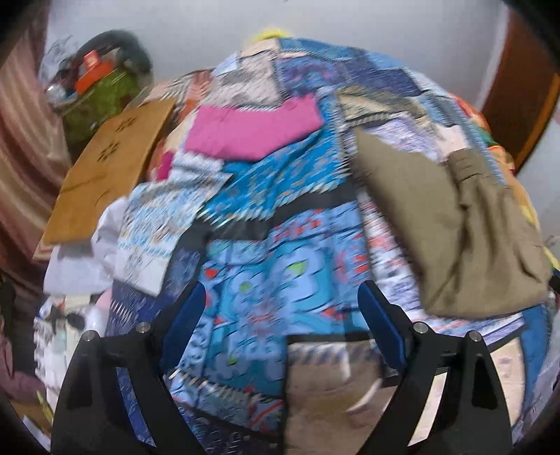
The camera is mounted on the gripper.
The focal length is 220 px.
what is distance of point [418, 289] to the camera
[inches] Just the number.

4.9

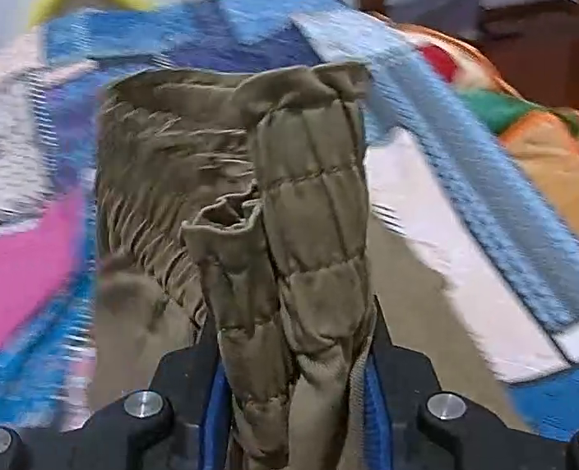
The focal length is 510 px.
what is distance of point [545, 101] to the camera
[inches] Just the number.

58.9

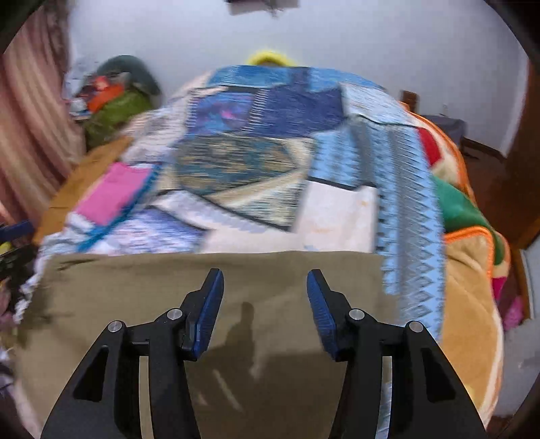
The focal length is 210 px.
what is distance of point [120, 255] to the camera
[inches] Just the number.

7.3

